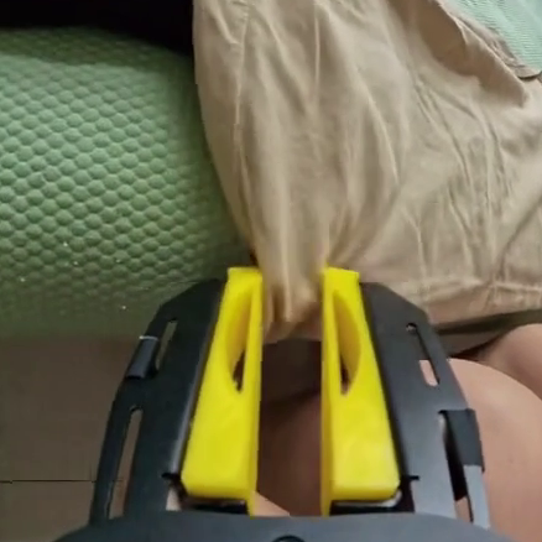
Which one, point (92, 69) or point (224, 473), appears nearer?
point (224, 473)

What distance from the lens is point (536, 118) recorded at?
1.077 feet

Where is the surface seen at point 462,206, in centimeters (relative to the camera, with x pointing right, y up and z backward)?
(14.7, 5.2, -24.1)

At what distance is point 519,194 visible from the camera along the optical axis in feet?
0.937

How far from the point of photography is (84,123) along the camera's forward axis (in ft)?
0.457

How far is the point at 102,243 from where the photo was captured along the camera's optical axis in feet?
0.492

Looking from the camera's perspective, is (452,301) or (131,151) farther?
(452,301)

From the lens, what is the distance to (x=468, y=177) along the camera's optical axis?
24.7 centimetres

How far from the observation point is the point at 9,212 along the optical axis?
128 mm

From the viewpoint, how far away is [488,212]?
0.258 m

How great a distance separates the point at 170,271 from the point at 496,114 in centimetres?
33.3

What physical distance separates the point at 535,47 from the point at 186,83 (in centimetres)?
70.0

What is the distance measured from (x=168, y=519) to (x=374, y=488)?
0.130 feet

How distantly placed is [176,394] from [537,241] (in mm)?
391

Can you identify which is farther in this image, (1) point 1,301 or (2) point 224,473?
(1) point 1,301

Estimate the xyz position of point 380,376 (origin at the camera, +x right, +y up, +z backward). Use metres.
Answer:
(0.027, -0.026, -0.082)

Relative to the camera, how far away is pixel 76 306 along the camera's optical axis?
0.521ft

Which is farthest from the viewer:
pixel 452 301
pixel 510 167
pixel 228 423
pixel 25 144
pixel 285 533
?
pixel 510 167

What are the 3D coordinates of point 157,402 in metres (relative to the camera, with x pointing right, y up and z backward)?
(-0.027, -0.031, -0.076)

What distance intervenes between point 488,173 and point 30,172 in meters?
0.326

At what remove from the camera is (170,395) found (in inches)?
3.05

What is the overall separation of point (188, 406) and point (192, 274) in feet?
0.351

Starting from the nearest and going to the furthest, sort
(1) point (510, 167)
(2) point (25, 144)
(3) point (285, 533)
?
(3) point (285, 533) → (2) point (25, 144) → (1) point (510, 167)
